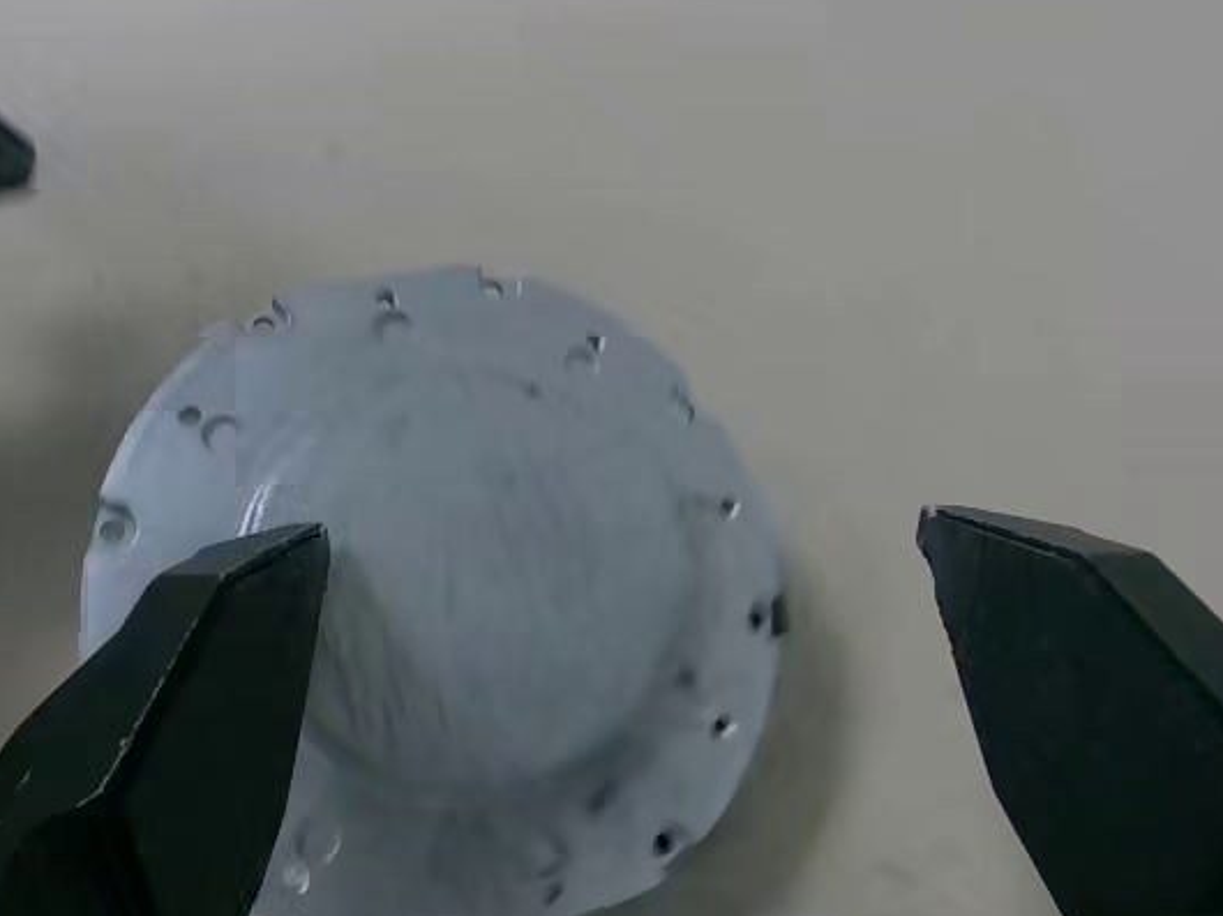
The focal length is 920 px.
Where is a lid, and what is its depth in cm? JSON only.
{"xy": [451, 587], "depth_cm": 10.2}
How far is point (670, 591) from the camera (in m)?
0.106
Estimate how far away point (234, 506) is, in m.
0.104
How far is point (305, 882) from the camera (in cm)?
9.5
